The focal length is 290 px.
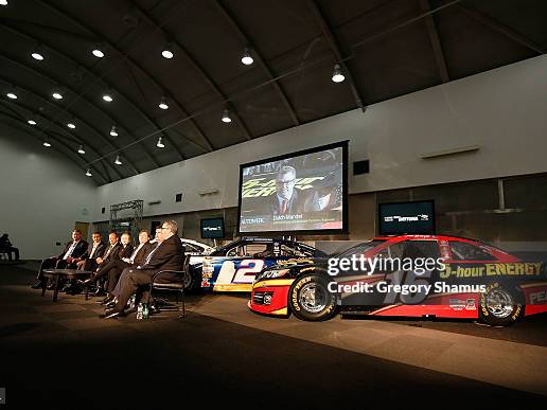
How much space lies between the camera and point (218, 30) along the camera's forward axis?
7.82 meters

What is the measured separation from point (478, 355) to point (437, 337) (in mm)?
615

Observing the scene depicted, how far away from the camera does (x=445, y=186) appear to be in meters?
7.08

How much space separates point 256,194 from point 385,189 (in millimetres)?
3655

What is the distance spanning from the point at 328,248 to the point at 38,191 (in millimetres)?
16992

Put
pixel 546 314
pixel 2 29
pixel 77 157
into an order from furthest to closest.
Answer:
1. pixel 77 157
2. pixel 2 29
3. pixel 546 314

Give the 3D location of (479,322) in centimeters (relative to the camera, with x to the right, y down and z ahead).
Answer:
(283, 163, 422)

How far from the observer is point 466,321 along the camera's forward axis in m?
4.37

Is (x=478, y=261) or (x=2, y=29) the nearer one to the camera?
(x=478, y=261)

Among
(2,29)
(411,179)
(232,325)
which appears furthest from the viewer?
(2,29)

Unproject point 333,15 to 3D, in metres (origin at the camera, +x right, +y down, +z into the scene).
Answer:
(1.37, -4.39, 6.86)

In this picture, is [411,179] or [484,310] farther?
[411,179]

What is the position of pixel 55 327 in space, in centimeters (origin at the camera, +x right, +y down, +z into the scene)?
(-234, 132, 301)

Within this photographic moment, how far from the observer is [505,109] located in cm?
641

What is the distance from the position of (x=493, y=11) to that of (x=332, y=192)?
15.5 ft

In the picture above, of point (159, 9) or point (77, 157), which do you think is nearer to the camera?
point (159, 9)

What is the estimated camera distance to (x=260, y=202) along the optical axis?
884cm

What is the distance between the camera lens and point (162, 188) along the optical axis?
45.2 feet

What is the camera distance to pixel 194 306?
192 inches

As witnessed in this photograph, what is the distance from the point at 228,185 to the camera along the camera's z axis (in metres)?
11.0

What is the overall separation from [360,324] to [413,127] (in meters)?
5.44

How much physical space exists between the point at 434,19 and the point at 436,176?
11.0ft

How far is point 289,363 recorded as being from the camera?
7.73 ft
